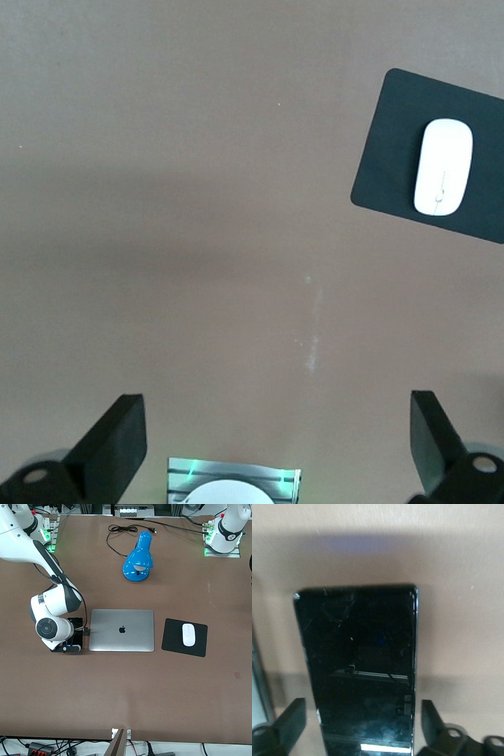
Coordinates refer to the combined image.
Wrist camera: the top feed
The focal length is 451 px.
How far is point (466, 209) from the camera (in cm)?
54.7
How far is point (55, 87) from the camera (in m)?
0.510
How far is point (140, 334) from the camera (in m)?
0.596
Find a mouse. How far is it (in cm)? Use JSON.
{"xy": [444, 167], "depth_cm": 51.2}
